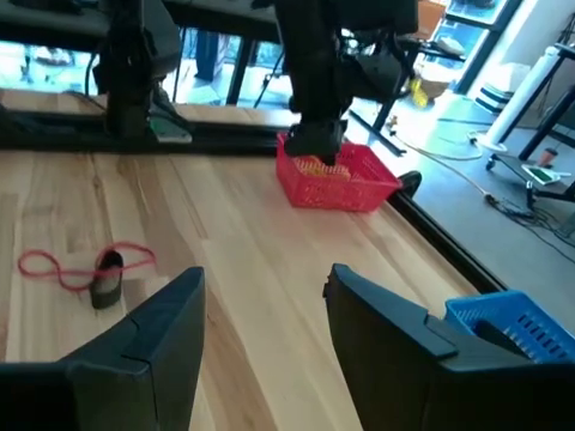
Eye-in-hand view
**Question:** Would going 0.1 metres forward take the gripper's fingertips beyond the blue basket at (507, 309)?
**Answer:** No.

**Question:** The blue basket at (507, 309) is the destination. Which way should the red basket at (355, 192) be pushed: left or right?
**Answer:** Right.

**Question:** Does 0.3 metres of forward motion undershoot the red basket at (355, 192), in terms of where the gripper's fingertips end up?
**Answer:** Yes.

